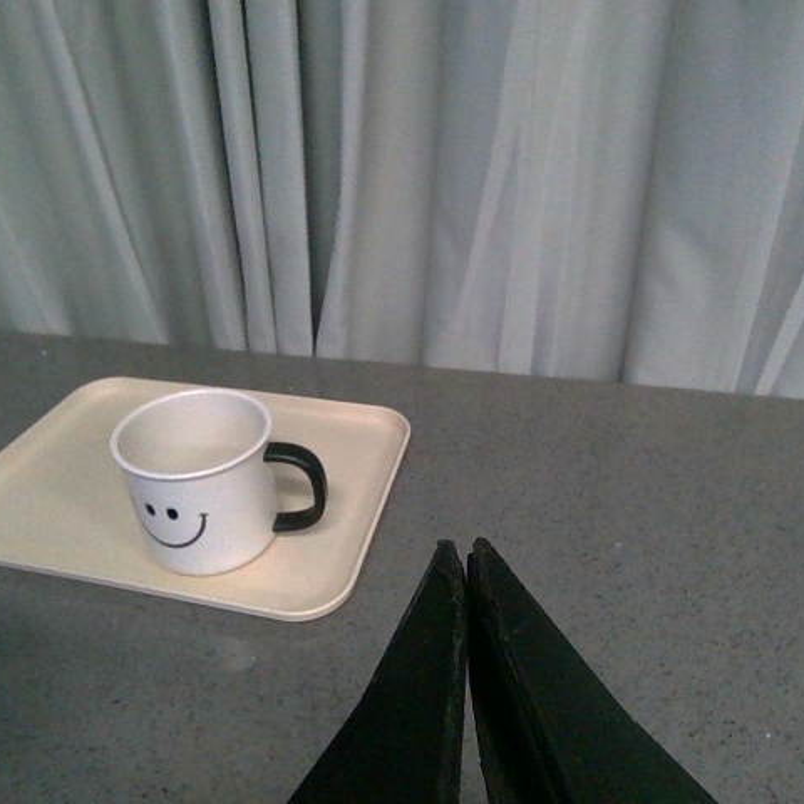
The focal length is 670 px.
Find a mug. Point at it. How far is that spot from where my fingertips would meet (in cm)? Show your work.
Where the fingertips would meet: at (463, 559), depth ≈ 10.0 cm
Mug: at (193, 451), depth ≈ 44.8 cm
Ahead = object depth − fingertip depth = 44.8 − 10.0 = 34.8 cm
Right of the fingertips ≈ -15.4 cm
Down from the fingertips ≈ 0.5 cm
Total distance = √(ahead² + right² + down²) = √(34.8² + (-15.4)² + 0.5²) = 38.1 cm
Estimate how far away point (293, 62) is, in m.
0.517
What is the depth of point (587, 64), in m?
0.481
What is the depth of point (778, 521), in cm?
45.7
